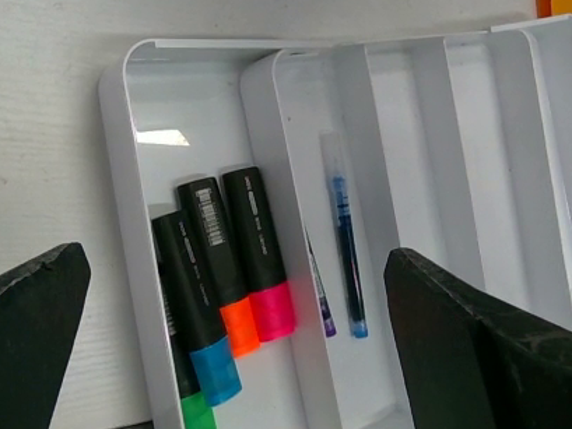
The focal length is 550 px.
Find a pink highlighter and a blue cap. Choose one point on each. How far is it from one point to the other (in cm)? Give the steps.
Pink highlighter: at (244, 185), depth ~ 32.6 cm
Blue cap: at (213, 362), depth ~ 29.2 cm
Offset across the image ~ 9.7 cm
Depth offset = 32.6 - 29.2 = 3.4 cm
Straight-line distance = sqrt(offset across the image**2 + depth offset**2) = sqrt(9.7**2 + 3.4**2) = 10.3 cm
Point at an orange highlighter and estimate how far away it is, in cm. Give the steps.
Location: (200, 199)
Edge pixels: (194, 180), (251, 351)
Apparent span = sqrt((251 - 194)**2 + (351 - 180)**2) = 180 px
Actual span ~ 10.5 cm
Depth = focal length * actual span / apparent span = 550 * 10.5 / 180 = 32.1 cm
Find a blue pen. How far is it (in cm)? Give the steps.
Location: (330, 141)
Edge pixels: (329, 132), (360, 337)
Apparent span = sqrt((360 - 329)**2 + (337 - 132)**2) = 207 px
Actual span ~ 14.2 cm
Depth = focal length * actual span / apparent span = 550 * 14.2 / 207 = 37.7 cm
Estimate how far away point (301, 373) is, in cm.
35.2
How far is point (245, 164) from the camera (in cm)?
33.9
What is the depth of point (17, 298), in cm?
10.9
